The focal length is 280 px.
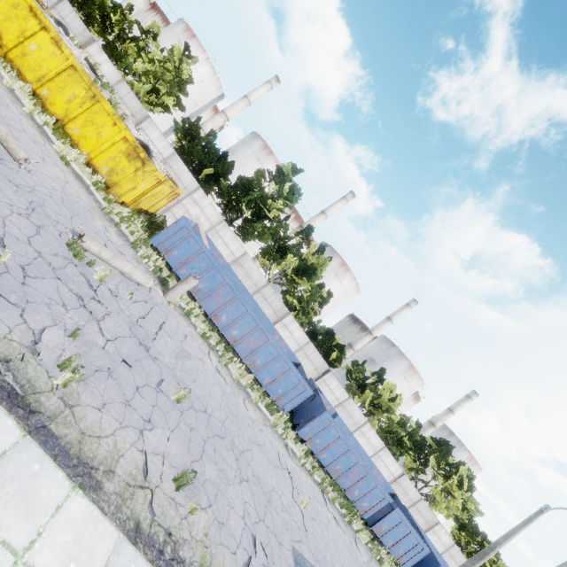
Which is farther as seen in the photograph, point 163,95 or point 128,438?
point 163,95

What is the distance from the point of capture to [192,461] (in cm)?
674

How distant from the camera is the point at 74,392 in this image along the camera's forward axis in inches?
198

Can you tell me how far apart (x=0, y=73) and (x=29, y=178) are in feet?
23.5

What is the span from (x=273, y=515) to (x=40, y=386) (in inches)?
294

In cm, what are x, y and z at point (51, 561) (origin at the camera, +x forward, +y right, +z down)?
(333, -272, 327)

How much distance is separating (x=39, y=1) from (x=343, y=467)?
101 feet

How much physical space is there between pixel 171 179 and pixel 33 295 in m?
14.6

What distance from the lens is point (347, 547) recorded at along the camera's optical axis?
12250 mm

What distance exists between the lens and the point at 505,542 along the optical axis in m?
14.6

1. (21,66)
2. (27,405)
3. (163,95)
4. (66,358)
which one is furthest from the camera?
(163,95)

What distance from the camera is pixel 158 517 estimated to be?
15.9ft

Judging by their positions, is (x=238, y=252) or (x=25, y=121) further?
(x=238, y=252)

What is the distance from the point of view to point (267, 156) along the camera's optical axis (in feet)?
163

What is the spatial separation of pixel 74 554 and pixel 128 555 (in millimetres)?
856

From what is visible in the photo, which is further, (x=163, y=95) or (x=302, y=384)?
(x=163, y=95)

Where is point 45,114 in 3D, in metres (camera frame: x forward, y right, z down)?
(12.64, -10.61, -7.53)

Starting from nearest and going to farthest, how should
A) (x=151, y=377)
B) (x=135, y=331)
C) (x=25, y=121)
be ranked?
(x=151, y=377) → (x=135, y=331) → (x=25, y=121)

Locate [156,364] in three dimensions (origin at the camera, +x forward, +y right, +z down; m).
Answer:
(7.99, -3.58, 2.28)

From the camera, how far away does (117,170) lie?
44.1 feet

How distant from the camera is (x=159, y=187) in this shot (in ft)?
50.3

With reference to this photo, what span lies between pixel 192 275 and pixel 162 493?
26.0ft

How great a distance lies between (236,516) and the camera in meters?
6.89
